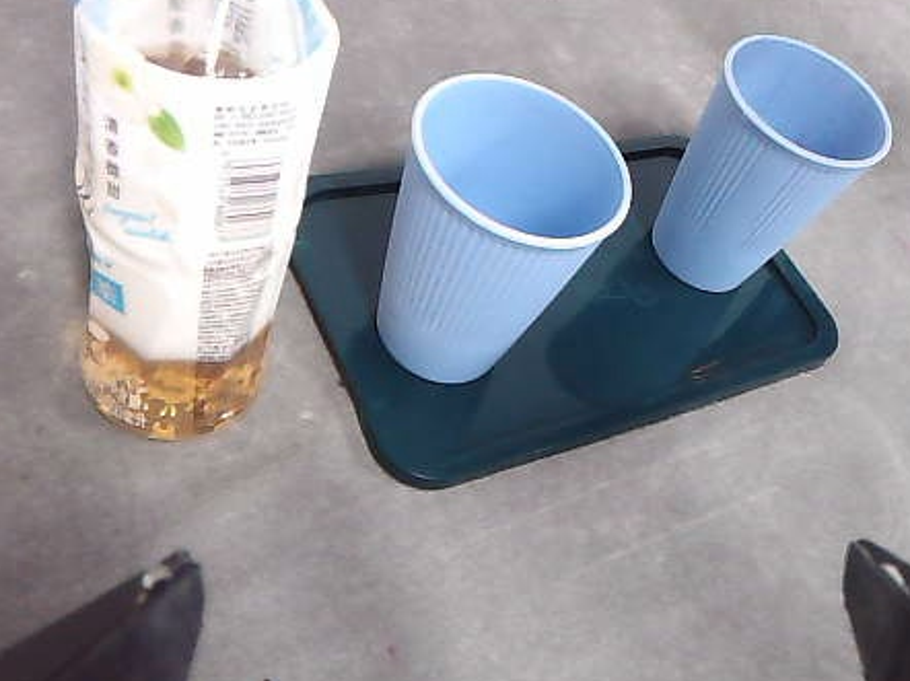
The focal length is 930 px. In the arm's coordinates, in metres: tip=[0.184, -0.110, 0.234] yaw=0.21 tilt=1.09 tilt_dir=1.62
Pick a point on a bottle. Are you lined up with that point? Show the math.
Bottle: at (206, 29)
Where the gripper would land, going straight down: below the image
Error right in the image: about -0.070 m
Error up in the image: about 0.142 m
Image right, in the arm's axes = (cos(yaw), sin(yaw)) = (cos(0.21), sin(0.21)) = (0.978, 0.208)
Image up, in the arm's axes = (-sin(yaw), cos(yaw)) = (-0.208, 0.978)
Move = error right * image right + error up * image up = -0.070 * (0.978, 0.208) + 0.142 * (-0.208, 0.978) = (-0.098, 0.124) m
Goal = tip + move = (0.184, -0.110) + (-0.098, 0.124) = (0.086, 0.014) m
Length of the move = sqrt((-0.098)^2 + 0.124^2) = 0.158 m
Lined up (within 0.02 m)? 0.158 >= 0.02, so no
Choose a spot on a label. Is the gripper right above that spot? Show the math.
Label: at (192, 163)
Where the gripper would land, going straight down: below the image
Error right in the image: about -0.070 m
Error up in the image: about 0.131 m
Image right, in the arm's axes = (cos(yaw), sin(yaw)) = (cos(0.21), sin(0.21)) = (0.978, 0.208)
Image up, in the arm's axes = (-sin(yaw), cos(yaw)) = (-0.208, 0.978)
Move = error right * image right + error up * image up = -0.070 * (0.978, 0.208) + 0.131 * (-0.208, 0.978) = (-0.096, 0.114) m
Goal = tip + move = (0.184, -0.110) + (-0.096, 0.114) = (0.088, 0.004) m
Length of the move = sqrt((-0.096)^2 + 0.114^2) = 0.149 m
Lined up (within 0.02 m)? 0.149 >= 0.02, so no
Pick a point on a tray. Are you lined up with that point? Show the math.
Tray: at (631, 348)
Where the gripper would land, going straight down: below the image
Error right in the image: about 0.115 m
Error up in the image: about 0.234 m
Image right, in the arm's axes = (cos(yaw), sin(yaw)) = (cos(0.21), sin(0.21)) = (0.978, 0.208)
Image up, in the arm's axes = (-sin(yaw), cos(yaw)) = (-0.208, 0.978)
Move = error right * image right + error up * image up = 0.115 * (0.978, 0.208) + 0.234 * (-0.208, 0.978) = (0.064, 0.253) m
Goal = tip + move = (0.184, -0.110) + (0.064, 0.253) = (0.248, 0.143) m
Length of the move = sqrt(0.064^2 + 0.253^2) = 0.261 m
Lined up (within 0.02 m)? 0.261 >= 0.02, so no
